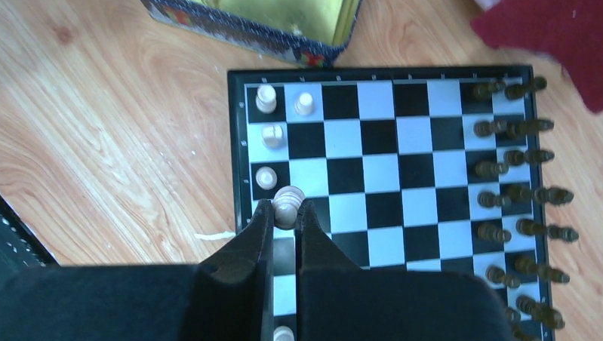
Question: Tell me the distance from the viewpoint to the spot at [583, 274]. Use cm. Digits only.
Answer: 32.2

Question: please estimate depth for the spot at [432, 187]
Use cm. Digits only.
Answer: 28.6

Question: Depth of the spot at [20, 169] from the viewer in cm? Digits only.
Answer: 25.9

